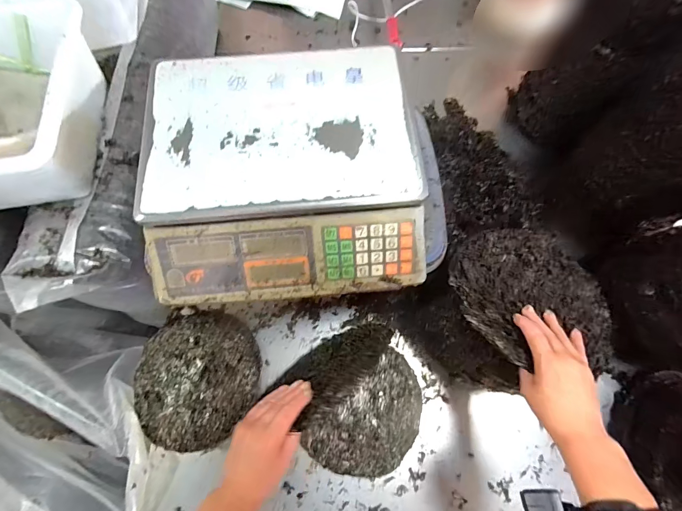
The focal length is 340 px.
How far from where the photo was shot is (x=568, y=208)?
69.8 cm

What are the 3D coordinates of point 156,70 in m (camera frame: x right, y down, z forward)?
(-0.238, -0.239, 0.441)

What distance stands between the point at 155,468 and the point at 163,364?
0.149 meters

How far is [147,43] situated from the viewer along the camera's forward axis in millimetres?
619

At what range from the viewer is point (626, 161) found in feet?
1.668

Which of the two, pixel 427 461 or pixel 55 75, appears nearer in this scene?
pixel 55 75

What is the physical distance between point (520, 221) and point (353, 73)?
0.420 m

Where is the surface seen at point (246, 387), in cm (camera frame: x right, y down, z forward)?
(-14.8, 20.8, 53.8)

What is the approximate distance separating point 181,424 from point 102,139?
448 millimetres

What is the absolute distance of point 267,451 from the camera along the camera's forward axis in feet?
1.105

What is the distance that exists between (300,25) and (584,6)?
625mm

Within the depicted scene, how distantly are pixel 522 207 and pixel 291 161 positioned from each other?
47.3 cm

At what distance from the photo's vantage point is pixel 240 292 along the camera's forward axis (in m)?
0.422

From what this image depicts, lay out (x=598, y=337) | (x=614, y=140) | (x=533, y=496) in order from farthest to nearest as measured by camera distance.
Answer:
(x=614, y=140) > (x=598, y=337) > (x=533, y=496)

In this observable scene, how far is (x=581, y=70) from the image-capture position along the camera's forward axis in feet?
1.928

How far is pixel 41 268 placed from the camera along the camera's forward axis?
44.5 cm

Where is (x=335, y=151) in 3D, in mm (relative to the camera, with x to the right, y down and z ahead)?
(-7, -121, 398)

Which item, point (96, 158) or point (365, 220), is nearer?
point (365, 220)

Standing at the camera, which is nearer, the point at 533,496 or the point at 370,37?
the point at 533,496

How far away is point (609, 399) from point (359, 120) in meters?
0.588

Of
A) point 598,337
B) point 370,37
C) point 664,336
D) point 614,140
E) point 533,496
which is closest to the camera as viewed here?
point 533,496

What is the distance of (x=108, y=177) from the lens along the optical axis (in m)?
0.506

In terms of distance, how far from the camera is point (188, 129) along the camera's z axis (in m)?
0.410
